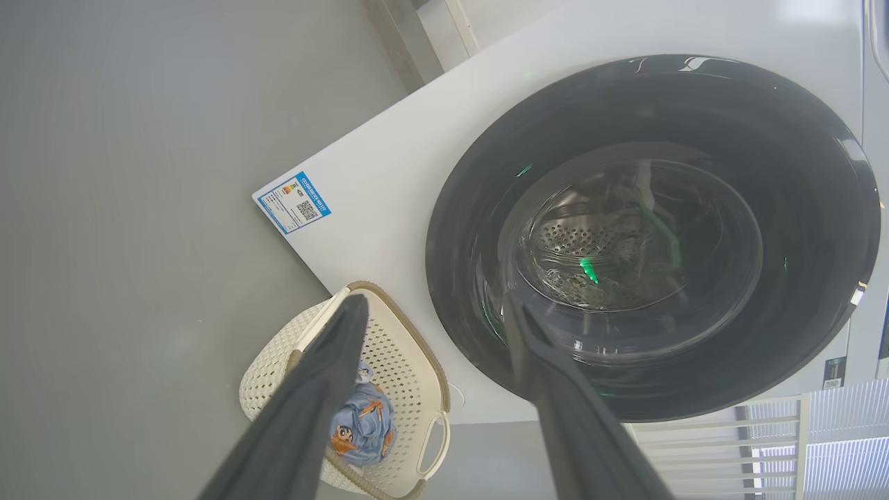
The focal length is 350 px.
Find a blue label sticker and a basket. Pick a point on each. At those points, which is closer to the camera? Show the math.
Blue label sticker: pixel (294, 205), depth ≈ 47.4 cm
Basket: pixel (396, 353), depth ≈ 56.8 cm
Compare the depths: 47.4 < 56.8
Answer: blue label sticker
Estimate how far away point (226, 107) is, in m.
0.515
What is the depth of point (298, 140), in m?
0.622
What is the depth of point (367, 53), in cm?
89.5
